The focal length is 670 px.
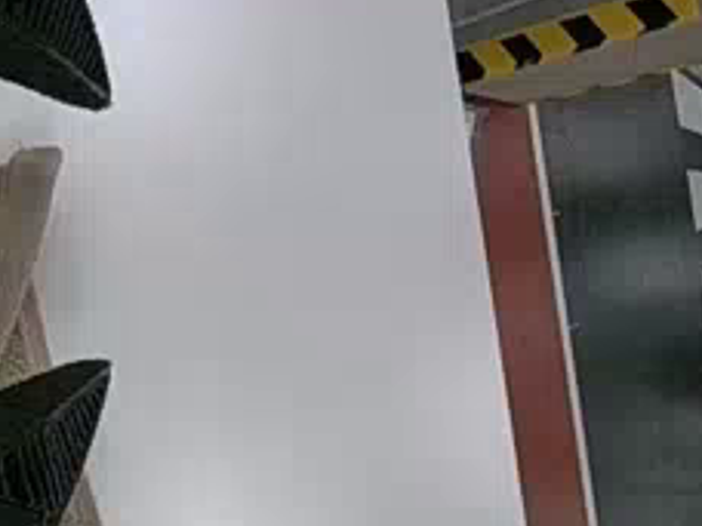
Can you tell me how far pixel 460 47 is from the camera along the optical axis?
2090 millimetres

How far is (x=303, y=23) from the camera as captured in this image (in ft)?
1.195

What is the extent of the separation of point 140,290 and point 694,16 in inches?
74.12

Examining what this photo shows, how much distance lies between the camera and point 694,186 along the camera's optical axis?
608.6 centimetres

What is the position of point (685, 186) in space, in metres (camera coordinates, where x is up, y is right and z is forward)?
(0.669, 2.896, 5.720)

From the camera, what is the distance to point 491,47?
2.033m

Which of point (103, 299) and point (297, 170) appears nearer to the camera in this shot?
point (103, 299)

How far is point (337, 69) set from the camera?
0.383m

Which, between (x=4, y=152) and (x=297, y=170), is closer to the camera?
(x=4, y=152)

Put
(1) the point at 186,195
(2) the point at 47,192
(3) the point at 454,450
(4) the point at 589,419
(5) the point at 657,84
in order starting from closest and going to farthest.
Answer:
(2) the point at 47,192 < (1) the point at 186,195 < (3) the point at 454,450 < (4) the point at 589,419 < (5) the point at 657,84

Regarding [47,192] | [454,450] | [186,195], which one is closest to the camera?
[47,192]

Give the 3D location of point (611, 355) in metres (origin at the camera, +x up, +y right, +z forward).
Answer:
(-0.479, 1.351, 3.474)

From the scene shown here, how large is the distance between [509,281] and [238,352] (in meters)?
2.359

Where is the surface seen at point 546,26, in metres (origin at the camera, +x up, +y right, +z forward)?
(0.695, 0.572, 1.916)

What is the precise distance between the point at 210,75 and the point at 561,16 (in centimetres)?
182.7

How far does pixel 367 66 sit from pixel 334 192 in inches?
3.66

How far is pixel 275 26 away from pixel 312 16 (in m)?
0.033

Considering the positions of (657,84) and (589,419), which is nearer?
(589,419)

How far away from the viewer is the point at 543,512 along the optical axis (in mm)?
2600

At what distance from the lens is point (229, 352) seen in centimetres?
29.8

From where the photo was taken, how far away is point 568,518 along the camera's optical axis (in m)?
2.790

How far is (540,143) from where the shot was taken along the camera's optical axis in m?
3.000

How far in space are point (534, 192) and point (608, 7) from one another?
3.734ft
